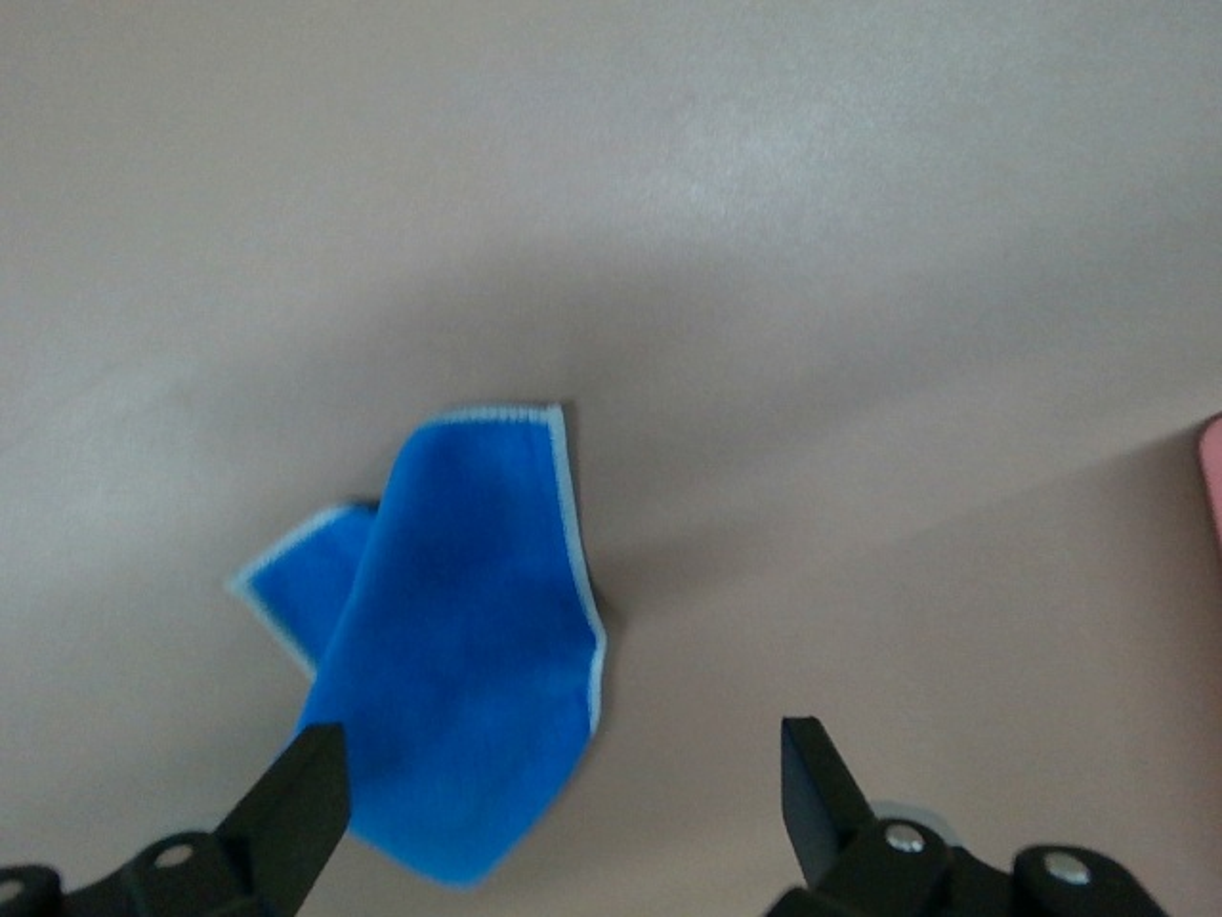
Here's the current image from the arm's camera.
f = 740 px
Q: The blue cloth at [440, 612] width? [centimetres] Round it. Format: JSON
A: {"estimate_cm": 12}
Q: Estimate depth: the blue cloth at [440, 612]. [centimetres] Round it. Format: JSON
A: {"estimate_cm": 30}
